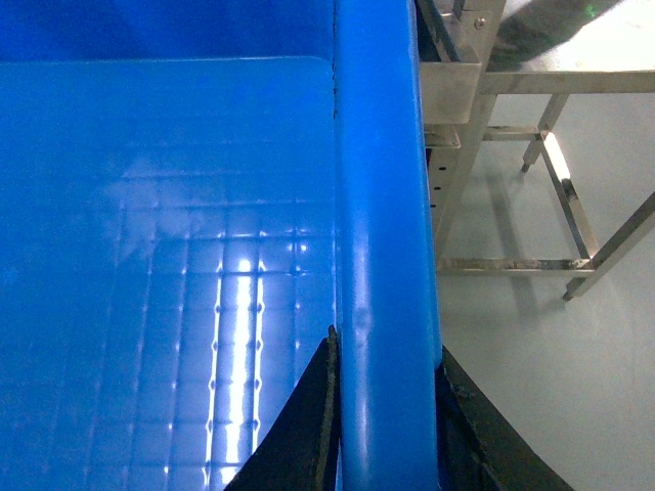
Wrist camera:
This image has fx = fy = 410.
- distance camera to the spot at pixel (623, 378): 1.076 meters.
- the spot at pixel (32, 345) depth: 0.227 meters.
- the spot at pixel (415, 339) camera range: 0.074 meters.
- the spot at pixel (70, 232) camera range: 0.244 meters.
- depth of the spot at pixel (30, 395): 0.221 meters.
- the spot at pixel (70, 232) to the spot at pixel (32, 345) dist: 0.067 meters.
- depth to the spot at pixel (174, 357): 0.216 meters.
